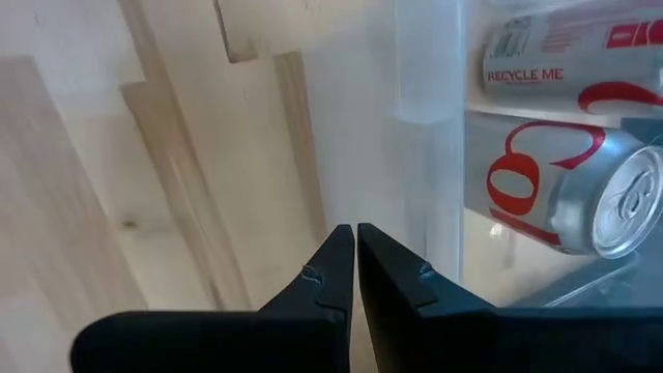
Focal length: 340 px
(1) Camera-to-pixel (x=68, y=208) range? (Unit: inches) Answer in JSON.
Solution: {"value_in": 7.0}
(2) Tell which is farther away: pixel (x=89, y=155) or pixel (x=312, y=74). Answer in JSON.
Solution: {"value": "pixel (x=312, y=74)"}
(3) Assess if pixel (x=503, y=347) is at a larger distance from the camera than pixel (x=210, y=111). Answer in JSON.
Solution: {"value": false}
